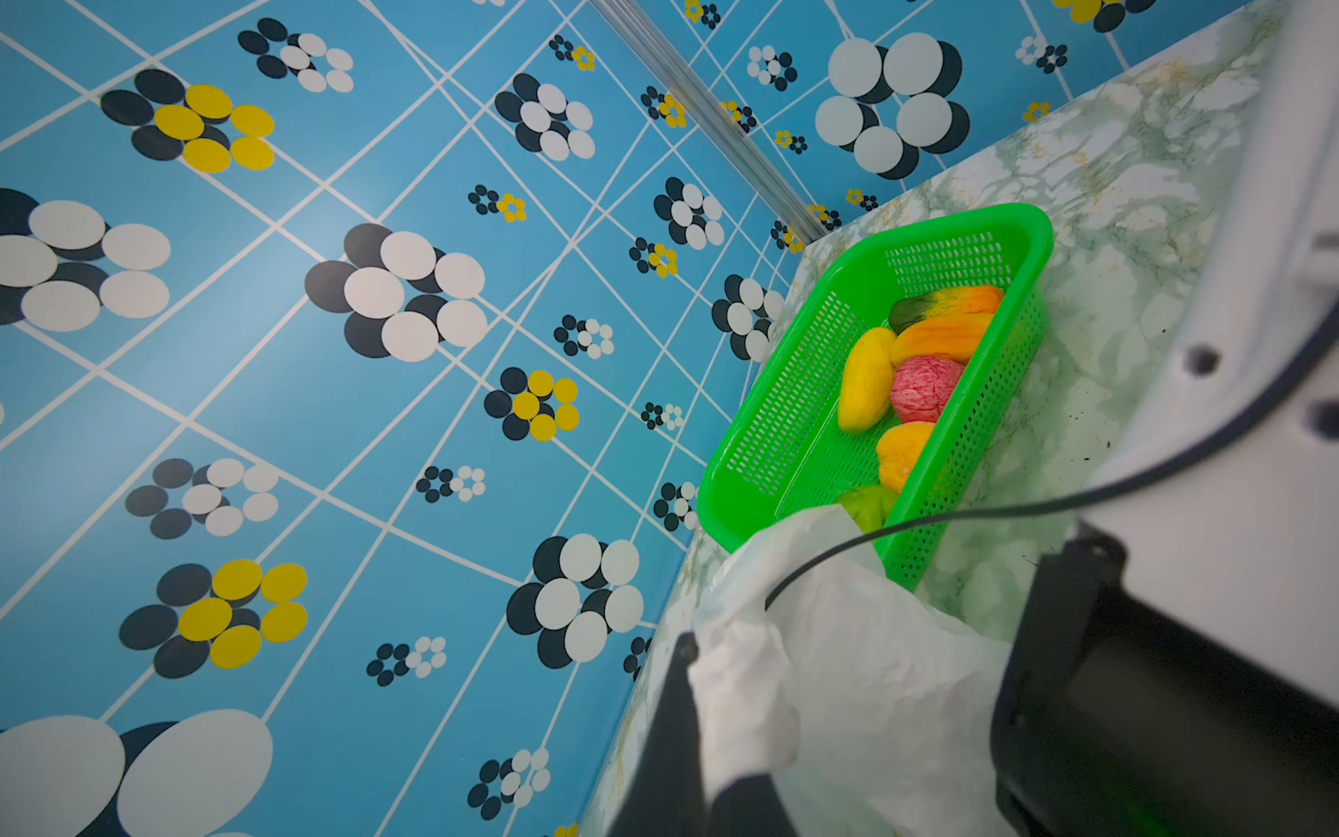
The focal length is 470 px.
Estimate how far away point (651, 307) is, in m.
0.725
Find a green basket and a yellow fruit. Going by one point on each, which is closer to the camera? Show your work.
Green basket: at (788, 463), depth ≈ 57.0 cm
Yellow fruit: at (867, 376), depth ≈ 49.2 cm
Comparison: 49.2 < 57.0
Closer to the camera: yellow fruit
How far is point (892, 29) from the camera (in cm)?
63.3
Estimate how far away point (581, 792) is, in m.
0.564
